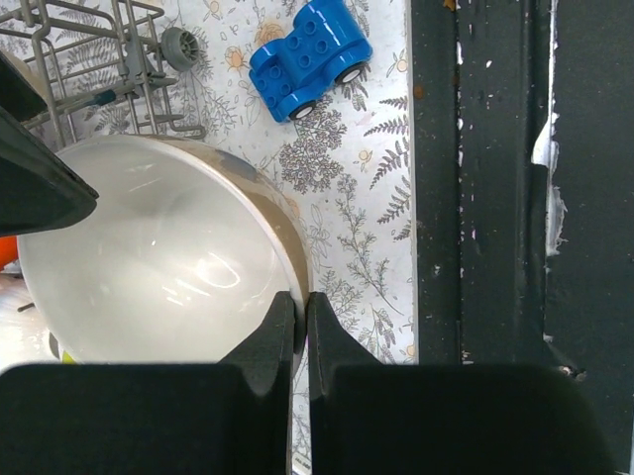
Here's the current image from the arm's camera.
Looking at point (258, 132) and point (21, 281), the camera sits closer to point (258, 132).
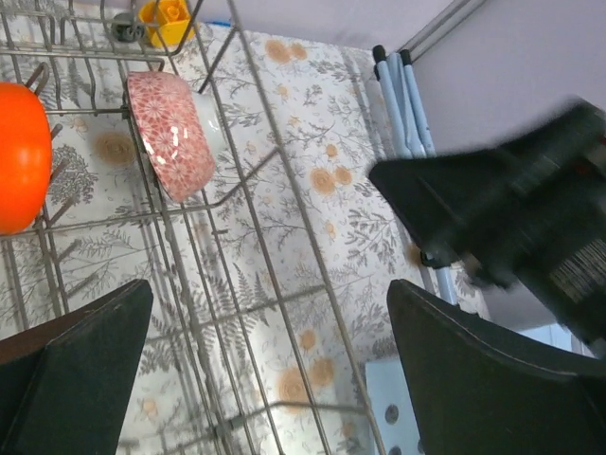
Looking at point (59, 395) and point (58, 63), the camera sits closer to point (59, 395).
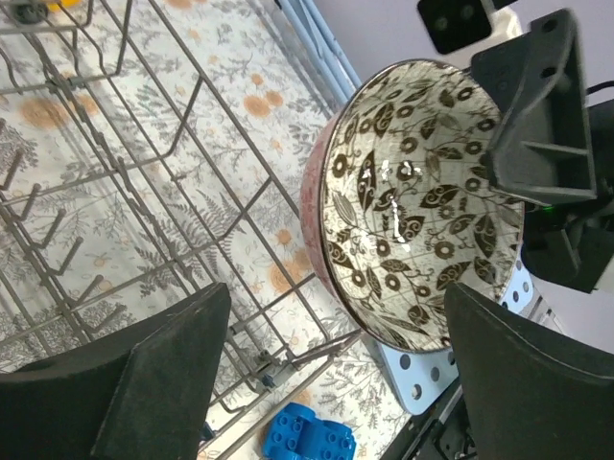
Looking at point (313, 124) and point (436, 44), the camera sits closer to point (436, 44).
